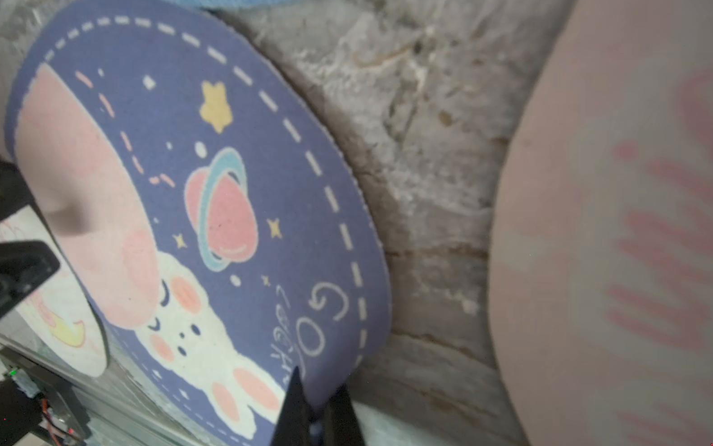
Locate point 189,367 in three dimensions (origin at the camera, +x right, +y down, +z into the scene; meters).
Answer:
(-0.079, 0.063, 0.137)

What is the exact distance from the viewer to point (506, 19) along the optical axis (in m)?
0.046

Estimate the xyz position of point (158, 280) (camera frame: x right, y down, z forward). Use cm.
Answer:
(-8.1, 2.2, 11.6)

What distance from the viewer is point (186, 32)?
64mm

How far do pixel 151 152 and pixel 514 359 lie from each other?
0.353 ft

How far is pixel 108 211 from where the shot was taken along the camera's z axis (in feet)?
0.359

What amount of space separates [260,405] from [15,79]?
0.153m

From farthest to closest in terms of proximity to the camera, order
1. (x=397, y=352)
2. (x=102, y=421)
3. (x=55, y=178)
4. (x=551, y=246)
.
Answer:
(x=102, y=421)
(x=55, y=178)
(x=397, y=352)
(x=551, y=246)

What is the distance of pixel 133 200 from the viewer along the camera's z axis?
10.0cm

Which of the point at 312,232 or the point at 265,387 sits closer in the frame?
the point at 312,232

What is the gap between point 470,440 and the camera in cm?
8.6

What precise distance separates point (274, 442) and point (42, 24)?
0.133 m

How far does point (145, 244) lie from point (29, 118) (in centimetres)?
6.9

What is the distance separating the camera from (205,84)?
0.223 feet

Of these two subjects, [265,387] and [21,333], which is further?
[21,333]

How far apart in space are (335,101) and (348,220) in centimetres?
2.4

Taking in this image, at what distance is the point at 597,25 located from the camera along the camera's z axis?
43 millimetres

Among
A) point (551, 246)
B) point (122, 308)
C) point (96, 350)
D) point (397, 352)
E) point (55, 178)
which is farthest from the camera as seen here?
point (96, 350)

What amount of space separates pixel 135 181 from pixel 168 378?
0.111 metres

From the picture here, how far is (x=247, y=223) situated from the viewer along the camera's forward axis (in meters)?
0.082

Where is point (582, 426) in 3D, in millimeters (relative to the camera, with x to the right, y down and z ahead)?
(46, 39, 70)

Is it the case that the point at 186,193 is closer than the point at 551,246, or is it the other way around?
the point at 551,246

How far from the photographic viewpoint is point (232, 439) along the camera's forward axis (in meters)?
0.149
